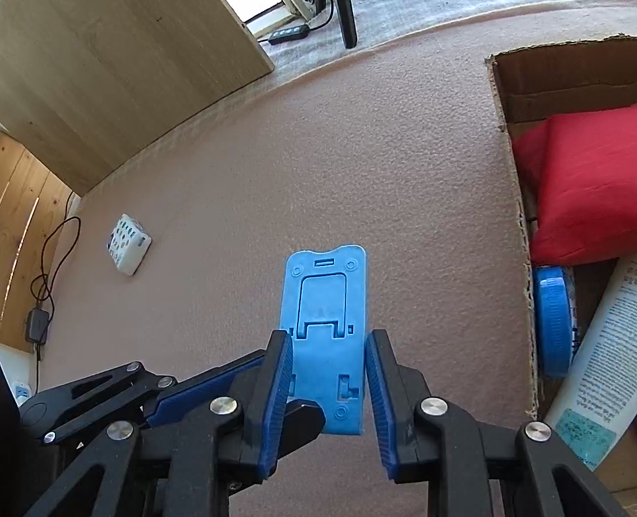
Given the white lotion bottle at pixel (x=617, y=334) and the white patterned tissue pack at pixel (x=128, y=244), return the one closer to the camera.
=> The white lotion bottle.
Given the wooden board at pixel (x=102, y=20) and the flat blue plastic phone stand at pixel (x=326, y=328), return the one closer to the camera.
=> The flat blue plastic phone stand.
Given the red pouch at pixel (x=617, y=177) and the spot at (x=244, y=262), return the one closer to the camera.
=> The red pouch at pixel (x=617, y=177).
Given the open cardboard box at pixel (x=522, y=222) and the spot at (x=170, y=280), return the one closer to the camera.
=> The open cardboard box at pixel (x=522, y=222).
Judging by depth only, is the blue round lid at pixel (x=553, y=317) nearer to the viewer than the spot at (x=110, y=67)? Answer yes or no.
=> Yes.
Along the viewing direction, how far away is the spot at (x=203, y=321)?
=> 28.8 centimetres.
